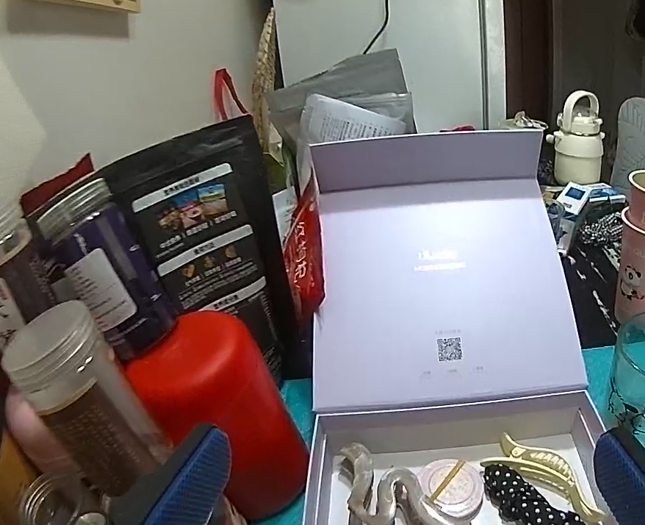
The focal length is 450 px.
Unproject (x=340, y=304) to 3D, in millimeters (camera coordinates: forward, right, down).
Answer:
(386, 15, 36)

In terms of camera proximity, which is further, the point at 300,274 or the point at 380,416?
the point at 300,274

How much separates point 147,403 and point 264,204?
192mm

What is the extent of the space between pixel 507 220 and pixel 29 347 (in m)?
0.391

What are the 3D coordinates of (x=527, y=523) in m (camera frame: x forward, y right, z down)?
(0.259, 0.141, 0.187)

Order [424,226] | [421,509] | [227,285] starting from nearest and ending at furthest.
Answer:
[421,509], [227,285], [424,226]

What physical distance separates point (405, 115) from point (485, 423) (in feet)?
1.316

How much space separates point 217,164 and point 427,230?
0.197m

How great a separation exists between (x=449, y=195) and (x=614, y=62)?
8.877 ft

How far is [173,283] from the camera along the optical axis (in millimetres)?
353

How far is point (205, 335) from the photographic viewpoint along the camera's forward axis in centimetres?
30.1

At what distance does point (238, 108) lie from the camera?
87.2 cm

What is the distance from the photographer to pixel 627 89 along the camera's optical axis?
2078 mm

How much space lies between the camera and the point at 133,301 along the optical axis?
11.40 inches

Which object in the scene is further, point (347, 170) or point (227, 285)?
point (347, 170)

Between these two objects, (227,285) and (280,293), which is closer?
(227,285)

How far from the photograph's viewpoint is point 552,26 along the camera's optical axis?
9.780ft

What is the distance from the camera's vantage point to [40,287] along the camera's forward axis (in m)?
0.252

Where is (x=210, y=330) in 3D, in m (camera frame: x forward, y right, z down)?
(0.305, -0.079, 0.046)

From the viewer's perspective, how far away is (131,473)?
0.711 ft

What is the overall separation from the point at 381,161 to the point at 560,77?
11.851 feet

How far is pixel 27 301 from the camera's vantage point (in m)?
0.241

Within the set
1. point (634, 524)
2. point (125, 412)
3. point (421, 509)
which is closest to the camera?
point (634, 524)
